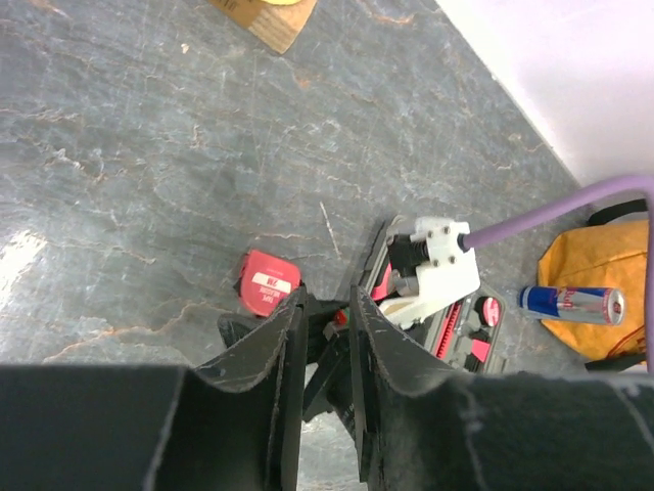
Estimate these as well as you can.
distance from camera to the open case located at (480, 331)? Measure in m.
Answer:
I'd say 0.569 m.
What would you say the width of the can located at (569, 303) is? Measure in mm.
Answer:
About 49 mm.
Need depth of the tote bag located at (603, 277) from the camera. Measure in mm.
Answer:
625 mm from the camera.
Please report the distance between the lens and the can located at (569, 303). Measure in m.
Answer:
It's 0.578 m away.
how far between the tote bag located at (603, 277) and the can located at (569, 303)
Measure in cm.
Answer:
Roughly 10.0 cm.
